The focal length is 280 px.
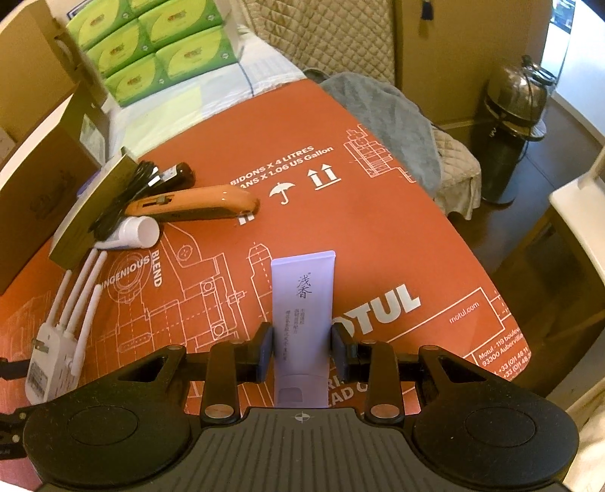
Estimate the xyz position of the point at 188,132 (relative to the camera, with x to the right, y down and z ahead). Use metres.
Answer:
(-0.147, -0.167, 0.318)

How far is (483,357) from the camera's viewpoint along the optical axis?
14.2 centimetres

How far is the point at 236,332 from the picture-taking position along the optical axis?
0.185 meters

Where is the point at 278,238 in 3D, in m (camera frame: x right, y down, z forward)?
(-0.017, -0.017, 0.212)

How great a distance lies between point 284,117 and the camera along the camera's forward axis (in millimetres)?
286

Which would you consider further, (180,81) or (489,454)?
(180,81)

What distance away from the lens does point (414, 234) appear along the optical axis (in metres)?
0.191

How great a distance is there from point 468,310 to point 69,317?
13.48 inches

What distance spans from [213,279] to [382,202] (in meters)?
0.142

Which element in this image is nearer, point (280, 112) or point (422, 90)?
point (280, 112)

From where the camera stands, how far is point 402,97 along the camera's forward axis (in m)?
0.606

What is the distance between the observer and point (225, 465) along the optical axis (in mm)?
41

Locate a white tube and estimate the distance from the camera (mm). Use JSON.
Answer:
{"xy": [132, 230], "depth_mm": 215}

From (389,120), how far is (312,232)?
0.526 meters

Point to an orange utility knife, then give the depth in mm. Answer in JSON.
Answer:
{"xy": [197, 203], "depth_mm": 208}

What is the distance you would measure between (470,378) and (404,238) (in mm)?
135

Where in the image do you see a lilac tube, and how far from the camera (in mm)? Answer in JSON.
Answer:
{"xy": [302, 321], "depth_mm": 129}

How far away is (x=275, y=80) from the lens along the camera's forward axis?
32.7 cm

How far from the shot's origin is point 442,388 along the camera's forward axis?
0.062 meters

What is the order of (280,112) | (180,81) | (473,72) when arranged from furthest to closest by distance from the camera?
(473,72) → (180,81) → (280,112)
